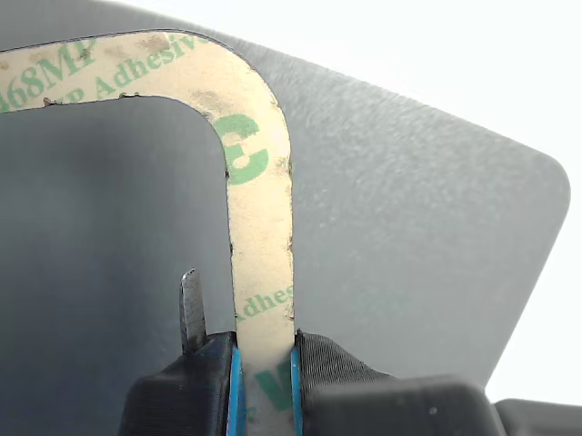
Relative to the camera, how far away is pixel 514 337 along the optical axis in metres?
0.21

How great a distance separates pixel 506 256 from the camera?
0.20 m

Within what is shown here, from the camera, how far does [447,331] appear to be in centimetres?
20.3

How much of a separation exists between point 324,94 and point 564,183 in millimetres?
87

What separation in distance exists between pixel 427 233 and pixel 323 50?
63 millimetres

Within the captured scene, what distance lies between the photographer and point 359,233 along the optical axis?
0.595ft

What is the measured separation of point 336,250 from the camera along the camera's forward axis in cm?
18.2

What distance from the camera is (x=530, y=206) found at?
192 millimetres

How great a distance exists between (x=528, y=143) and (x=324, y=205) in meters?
0.07

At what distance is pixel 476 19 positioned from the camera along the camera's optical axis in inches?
6.63

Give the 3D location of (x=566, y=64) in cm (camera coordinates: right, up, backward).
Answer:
(8.5, 5.4, -17.7)

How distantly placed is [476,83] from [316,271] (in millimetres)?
75

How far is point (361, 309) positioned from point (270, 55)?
0.08m

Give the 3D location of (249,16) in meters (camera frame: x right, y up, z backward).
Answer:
(-0.014, 0.059, -0.162)

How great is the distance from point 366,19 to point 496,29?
0.04m

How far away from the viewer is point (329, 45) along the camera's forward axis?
16.8cm

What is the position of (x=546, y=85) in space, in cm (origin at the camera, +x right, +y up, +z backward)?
(7.8, 4.7, -18.0)

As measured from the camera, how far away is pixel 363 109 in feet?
0.56
